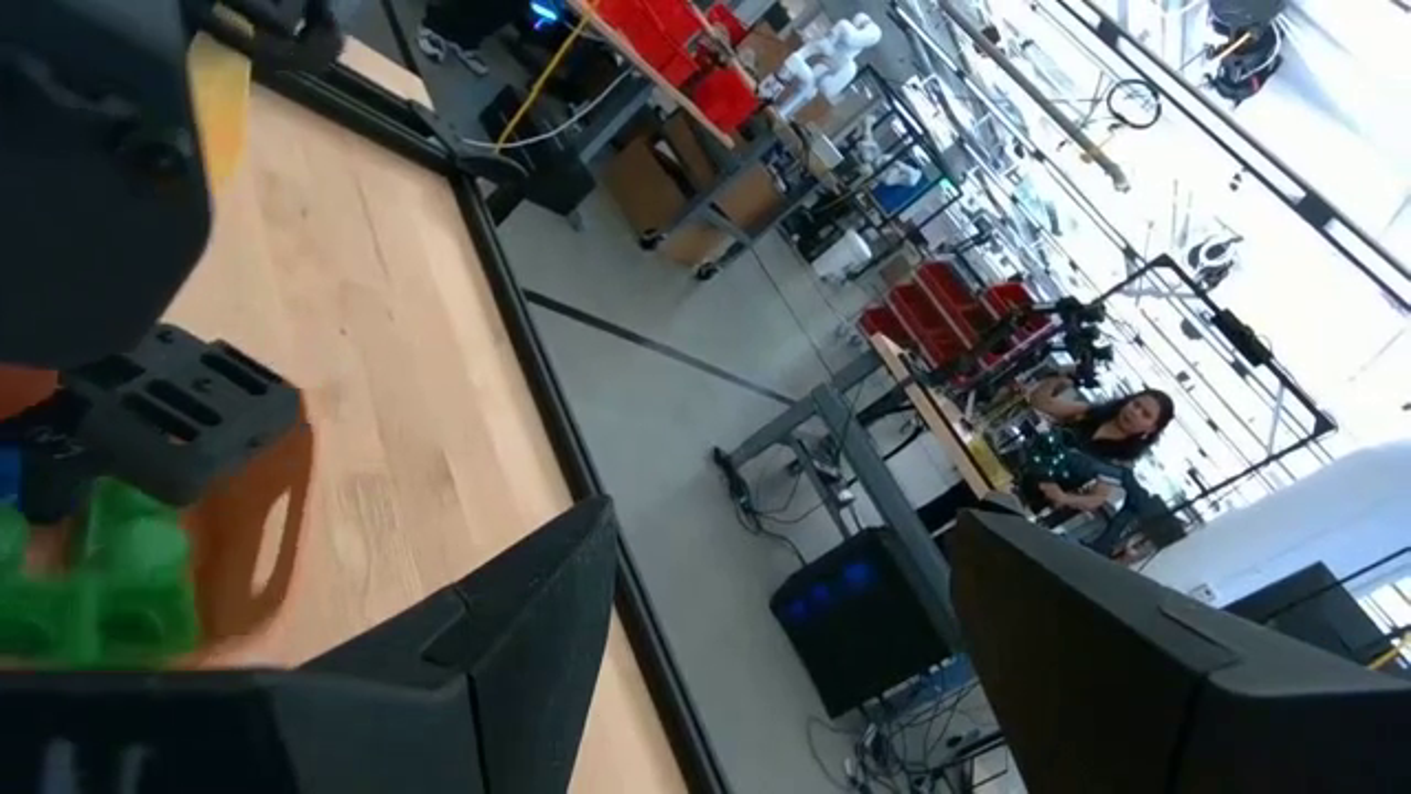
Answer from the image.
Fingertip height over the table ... 0.286m
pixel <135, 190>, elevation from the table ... 0.223m
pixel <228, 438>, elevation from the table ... 0.143m
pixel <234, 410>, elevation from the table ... 0.144m
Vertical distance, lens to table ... 0.329m
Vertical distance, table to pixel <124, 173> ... 0.225m
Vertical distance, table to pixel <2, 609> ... 0.031m
